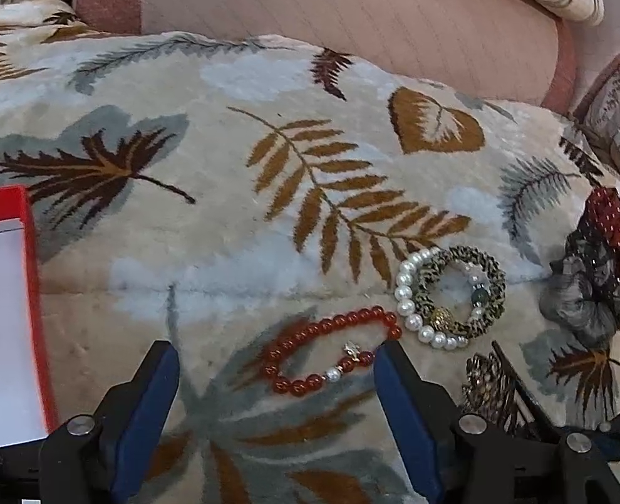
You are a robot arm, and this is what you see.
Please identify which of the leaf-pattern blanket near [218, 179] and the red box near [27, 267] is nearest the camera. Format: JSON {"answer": "red box"}
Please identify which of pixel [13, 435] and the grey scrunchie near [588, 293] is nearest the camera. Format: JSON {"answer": "pixel [13, 435]"}
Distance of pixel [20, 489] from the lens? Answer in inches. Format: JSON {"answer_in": 2}
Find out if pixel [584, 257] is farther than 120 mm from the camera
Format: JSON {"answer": true}
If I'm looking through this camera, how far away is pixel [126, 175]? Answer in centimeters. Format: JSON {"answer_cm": 21}
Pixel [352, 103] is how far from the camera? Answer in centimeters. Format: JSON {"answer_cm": 33}
